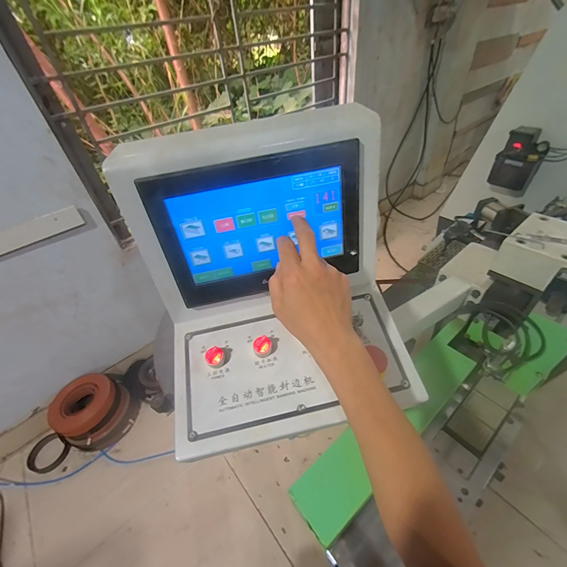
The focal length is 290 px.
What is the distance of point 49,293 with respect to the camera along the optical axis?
4.207 ft

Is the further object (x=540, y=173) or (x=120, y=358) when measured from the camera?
(x=120, y=358)

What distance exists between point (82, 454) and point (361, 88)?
2672 mm

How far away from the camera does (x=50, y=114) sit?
1.096 metres

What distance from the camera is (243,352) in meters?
0.422

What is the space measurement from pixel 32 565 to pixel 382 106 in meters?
3.097

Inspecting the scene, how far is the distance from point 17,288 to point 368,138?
4.843 feet

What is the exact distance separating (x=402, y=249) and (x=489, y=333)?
1.990m

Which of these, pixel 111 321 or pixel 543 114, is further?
pixel 111 321

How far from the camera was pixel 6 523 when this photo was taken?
4.004ft

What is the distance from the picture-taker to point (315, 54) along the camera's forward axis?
5.502ft

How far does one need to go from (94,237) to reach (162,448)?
1.099 metres

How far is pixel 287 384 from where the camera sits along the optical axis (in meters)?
0.395

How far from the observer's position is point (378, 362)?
1.205ft

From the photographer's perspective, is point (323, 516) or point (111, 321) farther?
point (111, 321)

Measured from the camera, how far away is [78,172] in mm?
1252

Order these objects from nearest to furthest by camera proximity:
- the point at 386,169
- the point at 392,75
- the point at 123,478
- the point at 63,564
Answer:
1. the point at 63,564
2. the point at 123,478
3. the point at 392,75
4. the point at 386,169

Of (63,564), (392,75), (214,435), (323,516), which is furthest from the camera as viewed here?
(392,75)

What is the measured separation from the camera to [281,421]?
371 mm

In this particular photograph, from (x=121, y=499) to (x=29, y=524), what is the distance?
369mm

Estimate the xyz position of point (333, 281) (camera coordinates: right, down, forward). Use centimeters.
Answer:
(5.6, -0.2, 31.9)

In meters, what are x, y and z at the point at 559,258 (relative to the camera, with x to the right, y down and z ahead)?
(0.495, -0.044, 0.512)

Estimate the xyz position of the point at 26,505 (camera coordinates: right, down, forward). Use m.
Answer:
(-1.145, 0.992, 1.272)
